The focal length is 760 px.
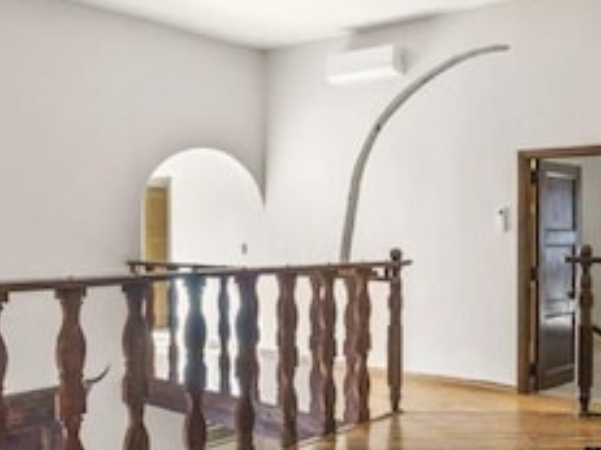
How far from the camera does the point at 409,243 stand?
21.1 feet

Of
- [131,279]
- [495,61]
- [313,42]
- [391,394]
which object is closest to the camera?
[131,279]

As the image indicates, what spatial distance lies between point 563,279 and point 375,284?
5.18ft

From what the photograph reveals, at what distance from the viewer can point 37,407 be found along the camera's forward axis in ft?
19.0

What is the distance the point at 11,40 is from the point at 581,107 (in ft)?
13.7

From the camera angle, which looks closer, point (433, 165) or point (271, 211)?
point (433, 165)

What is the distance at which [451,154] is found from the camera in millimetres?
6154

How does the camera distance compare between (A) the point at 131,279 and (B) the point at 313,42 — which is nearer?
(A) the point at 131,279

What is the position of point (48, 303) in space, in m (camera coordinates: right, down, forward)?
(-1.86, 0.59, 5.81)

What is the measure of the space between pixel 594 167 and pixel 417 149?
117 inches

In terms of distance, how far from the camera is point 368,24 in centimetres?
657

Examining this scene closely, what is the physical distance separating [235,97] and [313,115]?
30.7 inches

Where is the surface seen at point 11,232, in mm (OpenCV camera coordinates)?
(-2072, 61, 5659)

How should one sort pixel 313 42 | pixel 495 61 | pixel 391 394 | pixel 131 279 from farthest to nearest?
pixel 313 42 > pixel 495 61 > pixel 391 394 > pixel 131 279

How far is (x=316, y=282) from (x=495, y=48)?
2.76m

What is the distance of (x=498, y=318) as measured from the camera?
229 inches

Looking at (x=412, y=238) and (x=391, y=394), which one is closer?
(x=391, y=394)

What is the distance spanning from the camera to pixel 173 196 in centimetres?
899

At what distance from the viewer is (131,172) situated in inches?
253

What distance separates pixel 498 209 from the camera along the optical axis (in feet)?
19.2

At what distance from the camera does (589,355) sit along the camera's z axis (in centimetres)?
448

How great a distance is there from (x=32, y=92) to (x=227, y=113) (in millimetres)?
1955

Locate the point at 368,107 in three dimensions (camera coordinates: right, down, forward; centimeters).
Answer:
(62, -104, 672)
